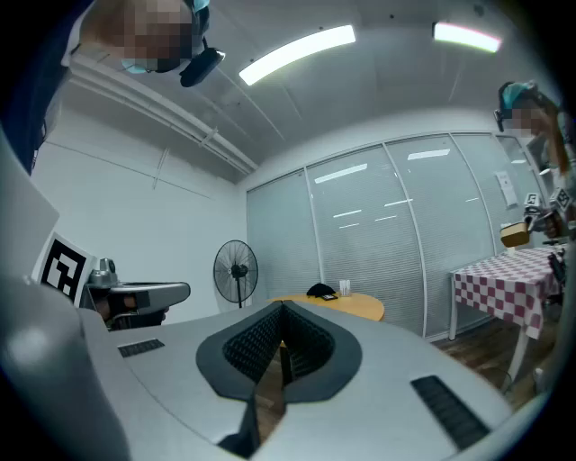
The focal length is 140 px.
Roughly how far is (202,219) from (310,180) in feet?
5.081

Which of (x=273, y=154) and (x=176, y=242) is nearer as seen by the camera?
(x=176, y=242)

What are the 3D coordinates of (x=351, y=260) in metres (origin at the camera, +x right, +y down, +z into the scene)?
(0.694, 0.316, 1.384)

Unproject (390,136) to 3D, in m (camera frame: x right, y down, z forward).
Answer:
(1.357, -1.262, 1.327)

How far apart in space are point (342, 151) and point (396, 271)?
158.8cm

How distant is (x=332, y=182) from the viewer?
1617 mm

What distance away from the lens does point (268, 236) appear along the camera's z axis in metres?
1.922

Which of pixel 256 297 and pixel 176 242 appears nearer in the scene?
pixel 176 242

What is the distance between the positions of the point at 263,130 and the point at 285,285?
105.54 inches

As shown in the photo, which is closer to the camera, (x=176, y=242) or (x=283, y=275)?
(x=176, y=242)

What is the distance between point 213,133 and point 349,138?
179.3 cm

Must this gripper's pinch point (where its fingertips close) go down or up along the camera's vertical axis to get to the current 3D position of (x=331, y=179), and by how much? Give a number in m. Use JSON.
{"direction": "up", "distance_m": 0.716}

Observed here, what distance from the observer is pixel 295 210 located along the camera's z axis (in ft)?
5.868

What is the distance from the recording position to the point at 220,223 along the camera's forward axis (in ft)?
6.199

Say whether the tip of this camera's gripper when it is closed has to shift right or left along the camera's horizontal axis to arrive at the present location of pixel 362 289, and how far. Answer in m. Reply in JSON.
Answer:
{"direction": "right", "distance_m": 0.800}

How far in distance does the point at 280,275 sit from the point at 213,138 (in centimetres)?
198.5

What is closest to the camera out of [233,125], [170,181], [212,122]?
[170,181]

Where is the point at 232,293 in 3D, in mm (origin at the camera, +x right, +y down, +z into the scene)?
(-689, 771, 1557)

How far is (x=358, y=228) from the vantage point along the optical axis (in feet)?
4.596

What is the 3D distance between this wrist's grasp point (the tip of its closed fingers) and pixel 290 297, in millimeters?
1338

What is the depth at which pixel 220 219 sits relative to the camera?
189.5 centimetres

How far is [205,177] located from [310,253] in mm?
1889

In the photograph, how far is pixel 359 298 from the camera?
93.3 cm

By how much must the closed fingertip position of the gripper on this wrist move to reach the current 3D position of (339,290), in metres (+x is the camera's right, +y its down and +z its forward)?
(0.582, 0.596, 1.275)

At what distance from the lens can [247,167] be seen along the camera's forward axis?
2.160 m

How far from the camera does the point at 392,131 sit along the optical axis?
1313 millimetres

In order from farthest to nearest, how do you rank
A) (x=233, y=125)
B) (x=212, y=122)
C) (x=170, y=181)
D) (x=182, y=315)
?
(x=233, y=125) → (x=212, y=122) → (x=170, y=181) → (x=182, y=315)
